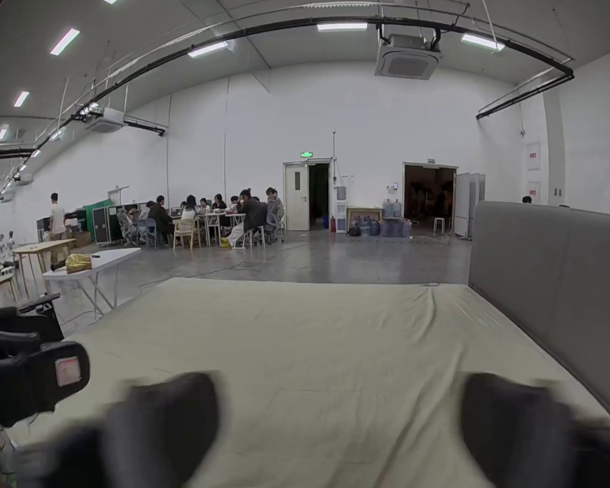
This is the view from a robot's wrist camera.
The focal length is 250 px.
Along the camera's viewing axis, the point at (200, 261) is 4.26 metres out.
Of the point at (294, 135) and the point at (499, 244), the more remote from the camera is the point at (294, 135).
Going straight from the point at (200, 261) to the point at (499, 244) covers 4.38 metres.
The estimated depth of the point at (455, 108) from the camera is 5.82 metres.
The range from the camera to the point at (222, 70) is 6.45 metres.
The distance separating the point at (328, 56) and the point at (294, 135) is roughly 2.68 metres.
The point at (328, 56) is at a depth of 5.98 metres.
